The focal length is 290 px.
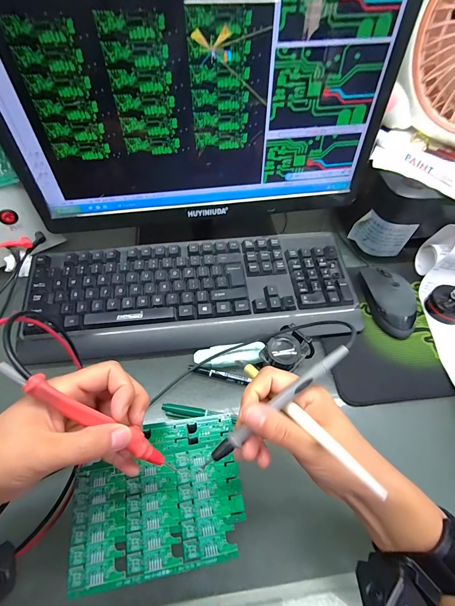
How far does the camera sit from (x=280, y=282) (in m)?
0.40

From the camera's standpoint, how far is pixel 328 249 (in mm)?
428

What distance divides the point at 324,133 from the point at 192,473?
0.41m

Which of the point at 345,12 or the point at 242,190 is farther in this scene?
the point at 242,190

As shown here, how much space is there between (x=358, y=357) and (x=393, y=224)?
19.4 centimetres

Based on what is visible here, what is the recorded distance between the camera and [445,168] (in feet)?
1.28

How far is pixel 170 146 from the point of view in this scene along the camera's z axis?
0.35 meters

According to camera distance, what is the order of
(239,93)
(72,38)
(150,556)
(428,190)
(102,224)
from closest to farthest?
(150,556) → (72,38) → (239,93) → (428,190) → (102,224)

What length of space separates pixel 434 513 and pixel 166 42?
0.46m

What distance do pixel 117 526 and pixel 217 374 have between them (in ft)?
0.57

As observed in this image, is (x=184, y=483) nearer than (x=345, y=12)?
Yes

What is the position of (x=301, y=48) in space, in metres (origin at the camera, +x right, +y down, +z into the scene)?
(0.074, -0.256, 0.309)

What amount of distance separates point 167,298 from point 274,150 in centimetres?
23.0

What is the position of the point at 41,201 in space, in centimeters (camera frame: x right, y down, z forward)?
(-23.7, -12.8, 37.5)

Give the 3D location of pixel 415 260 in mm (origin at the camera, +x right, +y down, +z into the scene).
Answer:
(296, -66, 468)

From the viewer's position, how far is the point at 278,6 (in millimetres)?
285

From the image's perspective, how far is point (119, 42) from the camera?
28.5cm

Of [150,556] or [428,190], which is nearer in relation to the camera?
[150,556]

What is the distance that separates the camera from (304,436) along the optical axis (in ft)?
0.66

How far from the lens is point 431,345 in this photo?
386mm

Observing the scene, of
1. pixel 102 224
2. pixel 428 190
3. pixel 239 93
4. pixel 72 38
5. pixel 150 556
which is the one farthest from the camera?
pixel 102 224

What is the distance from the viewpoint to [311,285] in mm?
398

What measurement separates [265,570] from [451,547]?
0.490 feet
